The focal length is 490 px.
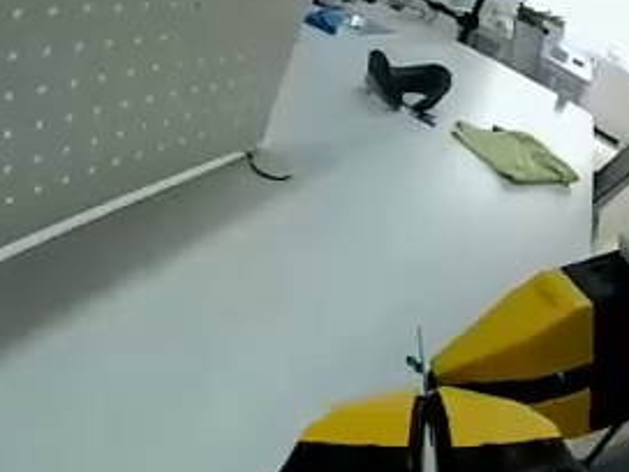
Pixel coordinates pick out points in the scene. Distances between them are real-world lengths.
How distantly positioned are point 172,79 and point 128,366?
221mm

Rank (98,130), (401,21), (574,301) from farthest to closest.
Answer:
(401,21) → (98,130) → (574,301)

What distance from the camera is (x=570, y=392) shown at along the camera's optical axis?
12.3 centimetres

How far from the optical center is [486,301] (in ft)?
1.558

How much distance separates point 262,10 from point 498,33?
3.007 meters

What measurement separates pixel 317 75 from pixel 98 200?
1.875ft

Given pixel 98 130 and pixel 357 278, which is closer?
pixel 98 130

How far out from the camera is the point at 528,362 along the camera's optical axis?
0.396ft

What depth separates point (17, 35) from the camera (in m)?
0.230

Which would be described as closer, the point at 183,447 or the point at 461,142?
the point at 183,447

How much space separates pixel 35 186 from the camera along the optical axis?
312 mm

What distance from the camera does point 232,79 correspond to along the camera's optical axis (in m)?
0.444

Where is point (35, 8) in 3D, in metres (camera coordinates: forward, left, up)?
(0.229, 0.170, 0.120)

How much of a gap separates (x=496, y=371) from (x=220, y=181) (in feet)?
1.342

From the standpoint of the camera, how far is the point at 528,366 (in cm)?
12.1

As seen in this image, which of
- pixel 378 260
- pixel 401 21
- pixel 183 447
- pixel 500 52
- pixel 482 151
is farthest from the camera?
pixel 500 52

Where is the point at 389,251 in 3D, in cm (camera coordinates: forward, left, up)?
(49.5, -7.6, -1.6)

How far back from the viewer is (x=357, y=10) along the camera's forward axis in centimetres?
152.0

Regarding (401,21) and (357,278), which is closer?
(357,278)

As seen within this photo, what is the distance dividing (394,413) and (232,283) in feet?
0.998

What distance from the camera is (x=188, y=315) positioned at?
348mm

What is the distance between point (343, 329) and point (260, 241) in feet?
0.372

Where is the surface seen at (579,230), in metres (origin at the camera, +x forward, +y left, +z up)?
(0.703, -0.421, 0.000)
